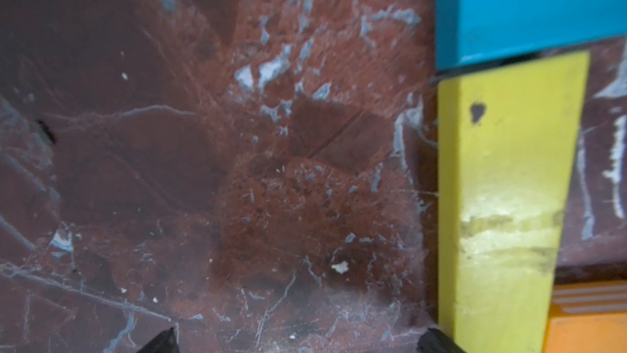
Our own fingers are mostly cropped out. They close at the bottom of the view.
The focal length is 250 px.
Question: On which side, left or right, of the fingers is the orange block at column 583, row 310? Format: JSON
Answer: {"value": "right"}

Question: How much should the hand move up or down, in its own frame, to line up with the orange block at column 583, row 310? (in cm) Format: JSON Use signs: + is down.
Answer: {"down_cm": -2}

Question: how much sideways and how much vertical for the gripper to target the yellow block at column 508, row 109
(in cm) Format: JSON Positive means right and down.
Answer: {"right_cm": 5, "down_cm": -8}

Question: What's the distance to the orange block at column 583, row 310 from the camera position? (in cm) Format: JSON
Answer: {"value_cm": 8}

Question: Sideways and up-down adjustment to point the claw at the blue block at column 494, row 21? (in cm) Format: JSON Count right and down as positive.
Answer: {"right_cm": 4, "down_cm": -10}

